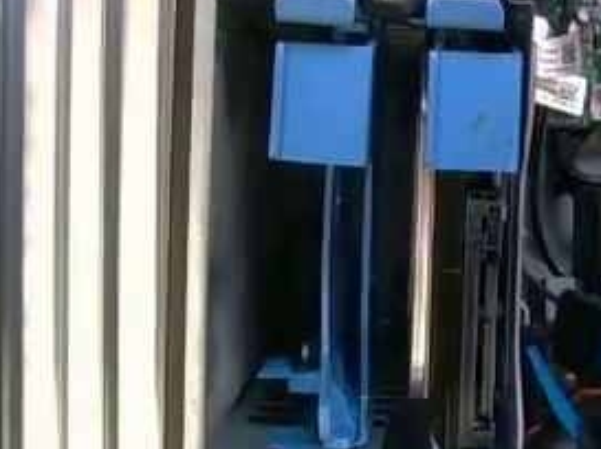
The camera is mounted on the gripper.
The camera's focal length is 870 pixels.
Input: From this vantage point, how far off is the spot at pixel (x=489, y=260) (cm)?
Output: 19.6 centimeters.
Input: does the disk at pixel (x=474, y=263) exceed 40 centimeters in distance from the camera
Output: No.
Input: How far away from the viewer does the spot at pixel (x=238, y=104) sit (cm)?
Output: 20.0 centimeters.
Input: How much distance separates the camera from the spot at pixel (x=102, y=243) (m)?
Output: 0.369 meters.
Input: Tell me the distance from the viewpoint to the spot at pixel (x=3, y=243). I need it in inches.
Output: 14.5 inches.
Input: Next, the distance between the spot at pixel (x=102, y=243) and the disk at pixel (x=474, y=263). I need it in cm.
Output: 20.9 centimeters.
